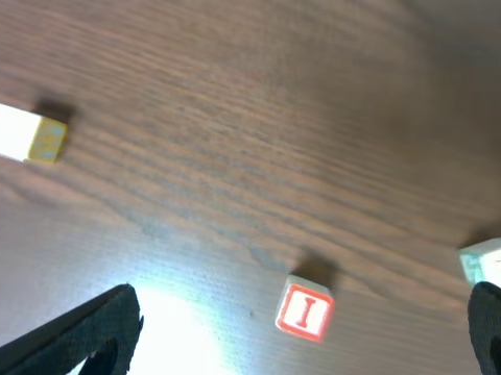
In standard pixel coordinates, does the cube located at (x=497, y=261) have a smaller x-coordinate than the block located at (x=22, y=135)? no
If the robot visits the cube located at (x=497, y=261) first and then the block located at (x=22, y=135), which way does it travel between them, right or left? left
